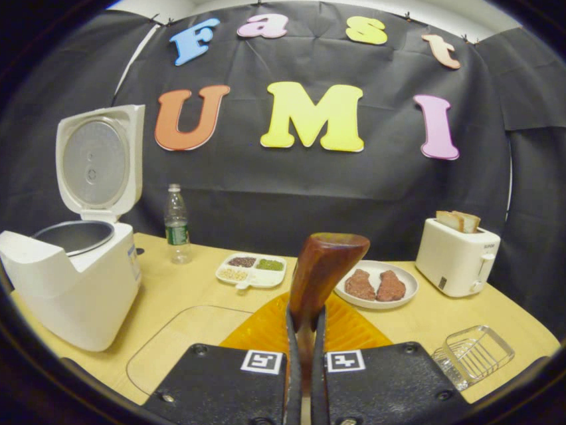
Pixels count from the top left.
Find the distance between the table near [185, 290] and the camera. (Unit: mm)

From the lens, the table near [185, 290] is about 389 millimeters away.

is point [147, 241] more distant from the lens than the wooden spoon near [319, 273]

yep

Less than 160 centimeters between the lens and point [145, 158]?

yep

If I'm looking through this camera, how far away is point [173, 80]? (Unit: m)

Measured from the camera, point [173, 80] is 0.672 meters away.

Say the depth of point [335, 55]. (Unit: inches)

The range from the camera to point [335, 55] is 24.4 inches.

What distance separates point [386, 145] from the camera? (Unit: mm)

Point [386, 145] lies at roughly 650 millimeters from the camera.

